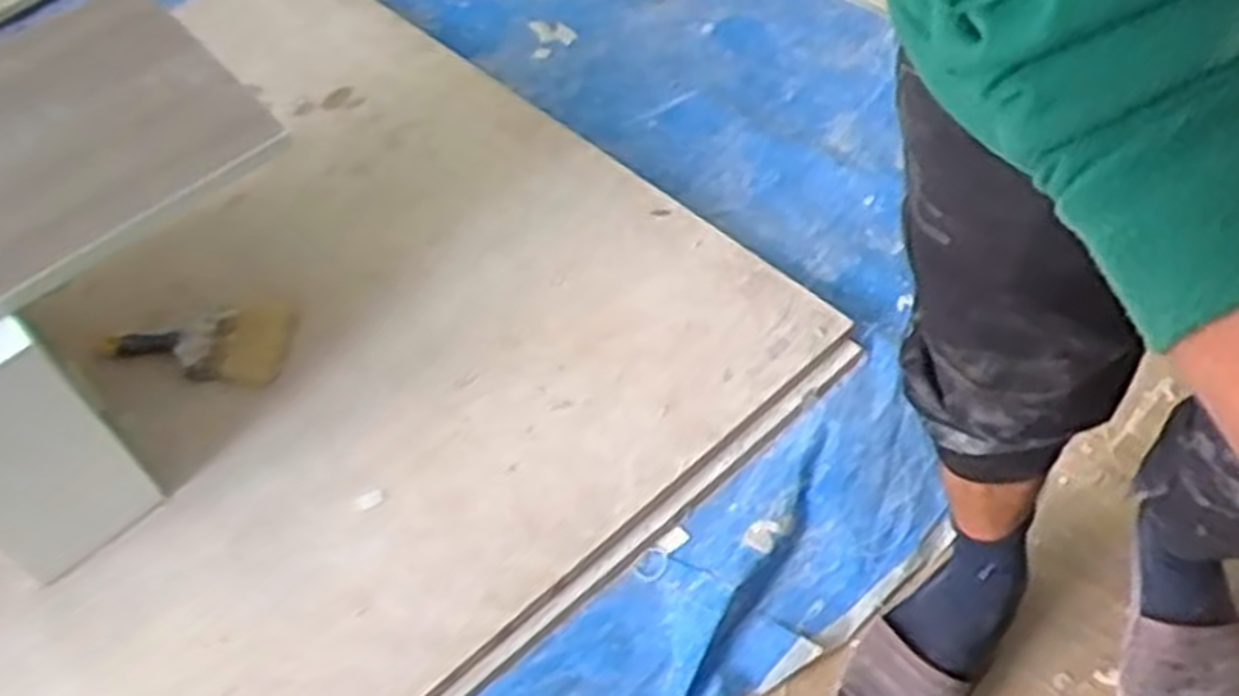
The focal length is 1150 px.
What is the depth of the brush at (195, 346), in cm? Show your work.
Opposite edges: (101, 352), (295, 317)
Physical size across the view ≈ 23.2 cm
Size in pixels = sqrt((295 - 101)^2 + (352 - 317)^2) = 197 px
Distance from the camera = focal length * physical size / size in pixels = 1150 * 23.2 / 197 = 135.4 cm
